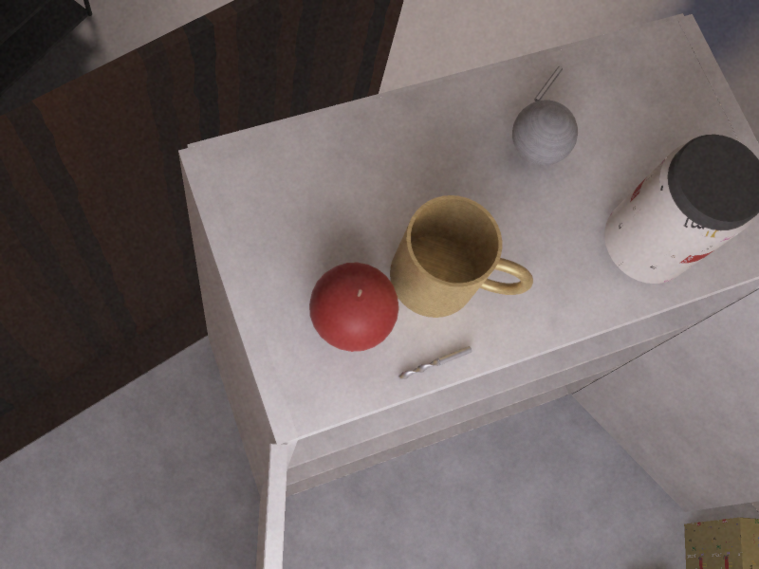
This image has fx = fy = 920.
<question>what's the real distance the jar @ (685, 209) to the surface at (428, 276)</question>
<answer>They're about 0.20 meters apart.</answer>
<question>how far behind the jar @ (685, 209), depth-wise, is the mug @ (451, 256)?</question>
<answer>The mug @ (451, 256) is farther by 0.10 meters.</answer>
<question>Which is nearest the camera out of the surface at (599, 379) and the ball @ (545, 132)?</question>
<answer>Closer: the ball @ (545, 132)</answer>
